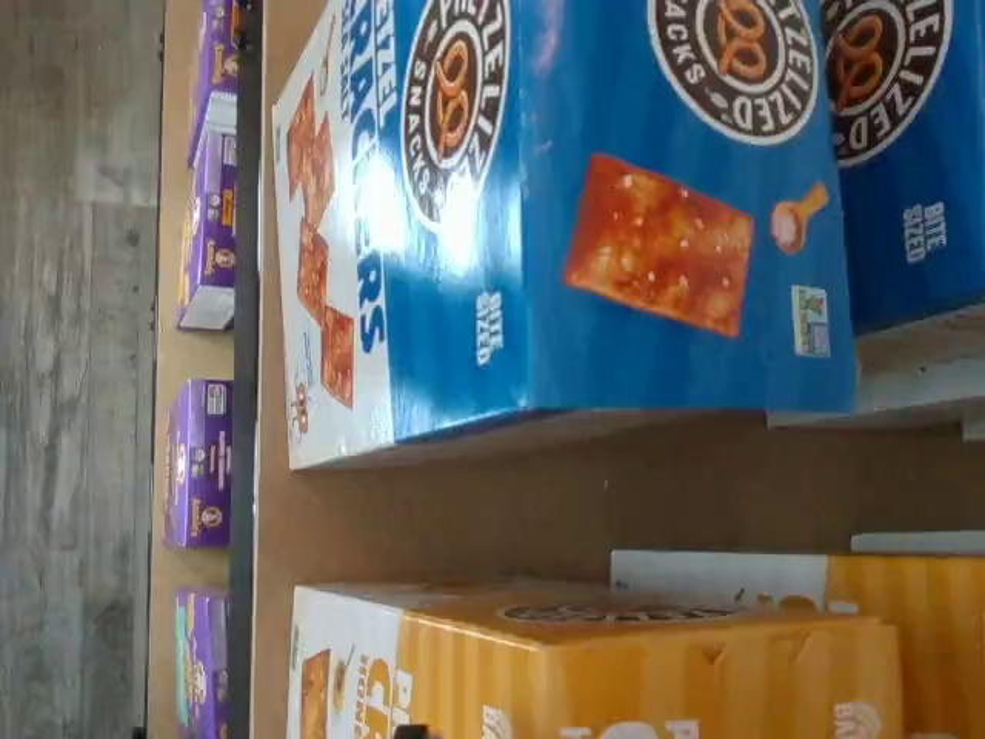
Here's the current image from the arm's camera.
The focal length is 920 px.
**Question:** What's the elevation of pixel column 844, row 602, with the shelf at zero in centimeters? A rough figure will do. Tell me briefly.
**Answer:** Its height is 14 centimeters.

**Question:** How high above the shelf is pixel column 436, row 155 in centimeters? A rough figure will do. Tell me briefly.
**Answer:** It's 17 centimeters up.

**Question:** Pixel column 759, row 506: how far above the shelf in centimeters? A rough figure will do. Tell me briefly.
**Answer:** Its height is 0 centimeters.

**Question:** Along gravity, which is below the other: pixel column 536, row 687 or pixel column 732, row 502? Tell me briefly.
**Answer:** Pixel column 732, row 502 is lower.

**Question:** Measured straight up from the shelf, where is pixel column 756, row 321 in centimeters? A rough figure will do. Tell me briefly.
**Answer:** It's 22 centimeters up.

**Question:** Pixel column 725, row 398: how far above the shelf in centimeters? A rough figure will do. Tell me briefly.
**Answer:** It's 22 centimeters up.

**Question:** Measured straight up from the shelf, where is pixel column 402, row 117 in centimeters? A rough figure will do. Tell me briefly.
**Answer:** It's 15 centimeters up.

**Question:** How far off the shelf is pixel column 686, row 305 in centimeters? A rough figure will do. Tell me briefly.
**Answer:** It's 22 centimeters up.

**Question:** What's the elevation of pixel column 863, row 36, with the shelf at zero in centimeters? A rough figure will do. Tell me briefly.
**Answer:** It's 18 centimeters up.

